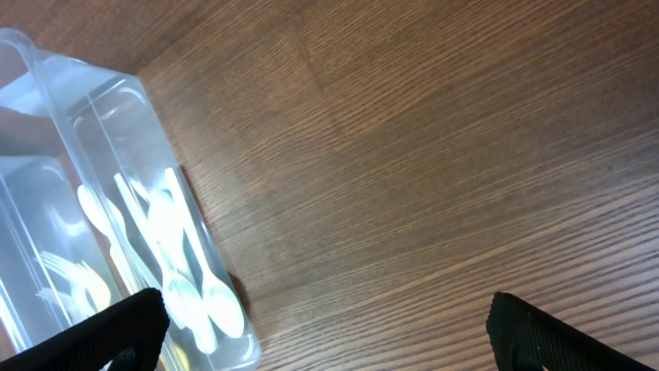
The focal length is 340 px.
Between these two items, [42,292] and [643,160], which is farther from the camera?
[42,292]

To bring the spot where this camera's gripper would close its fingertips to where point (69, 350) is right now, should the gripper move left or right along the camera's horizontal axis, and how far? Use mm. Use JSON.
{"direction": "left", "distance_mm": 47}

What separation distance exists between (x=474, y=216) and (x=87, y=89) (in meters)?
0.36

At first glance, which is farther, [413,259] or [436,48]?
[413,259]

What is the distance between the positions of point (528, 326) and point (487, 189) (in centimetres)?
17.6

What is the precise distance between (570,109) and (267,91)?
0.22 m

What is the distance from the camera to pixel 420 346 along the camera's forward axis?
0.27m

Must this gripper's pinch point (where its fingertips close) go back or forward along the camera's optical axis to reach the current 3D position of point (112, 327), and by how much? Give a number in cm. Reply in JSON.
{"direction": "back", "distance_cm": 2.2}

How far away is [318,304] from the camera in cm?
28.6

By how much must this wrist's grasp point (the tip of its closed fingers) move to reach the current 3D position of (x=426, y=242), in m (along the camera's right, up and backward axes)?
(0.076, -0.010, -0.159)

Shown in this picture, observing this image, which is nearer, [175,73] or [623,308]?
[623,308]

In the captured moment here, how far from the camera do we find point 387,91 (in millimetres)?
245

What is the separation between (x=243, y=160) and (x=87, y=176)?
0.18 m

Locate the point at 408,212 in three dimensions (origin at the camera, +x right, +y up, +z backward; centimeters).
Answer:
(6.2, -2.2, -25.4)

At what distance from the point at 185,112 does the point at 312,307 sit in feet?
0.67

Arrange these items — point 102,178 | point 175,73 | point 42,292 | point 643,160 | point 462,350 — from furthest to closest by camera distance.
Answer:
point 42,292 > point 102,178 > point 175,73 > point 462,350 > point 643,160

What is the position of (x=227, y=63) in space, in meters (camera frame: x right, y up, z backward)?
(-0.082, 0.100, -0.276)

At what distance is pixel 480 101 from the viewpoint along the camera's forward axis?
230mm

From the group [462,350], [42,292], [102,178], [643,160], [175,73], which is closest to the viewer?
[643,160]

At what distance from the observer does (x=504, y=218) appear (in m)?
0.24

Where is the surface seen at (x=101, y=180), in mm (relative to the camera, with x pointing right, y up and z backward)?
(-224, 3, -329)

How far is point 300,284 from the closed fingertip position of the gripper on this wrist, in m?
0.20

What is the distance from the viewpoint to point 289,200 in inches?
10.98

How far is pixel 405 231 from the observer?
257 mm

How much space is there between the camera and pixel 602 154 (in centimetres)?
21.5

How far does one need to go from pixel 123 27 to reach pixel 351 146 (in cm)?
23.5

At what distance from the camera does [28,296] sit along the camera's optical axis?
38.3 centimetres
